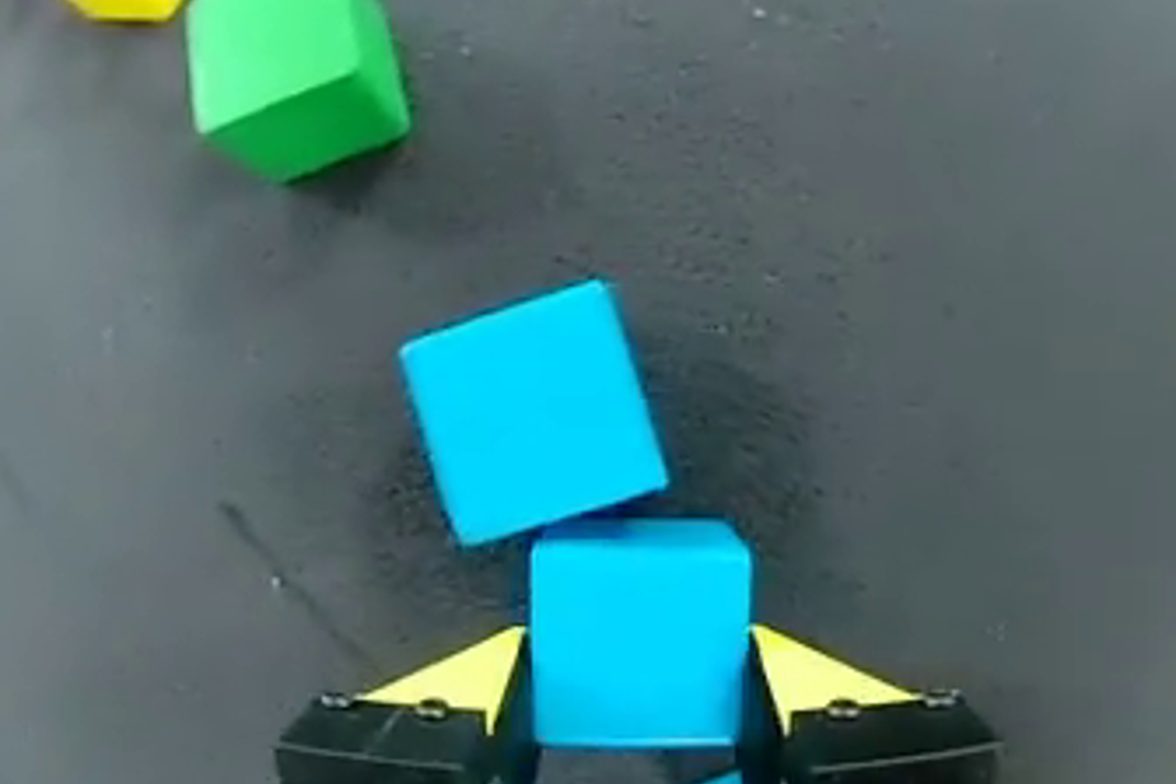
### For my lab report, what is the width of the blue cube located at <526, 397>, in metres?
0.031 m

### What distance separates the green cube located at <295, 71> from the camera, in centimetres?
10.5 cm

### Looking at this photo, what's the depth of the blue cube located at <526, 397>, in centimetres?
10.2 cm

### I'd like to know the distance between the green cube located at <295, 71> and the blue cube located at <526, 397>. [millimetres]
66 mm

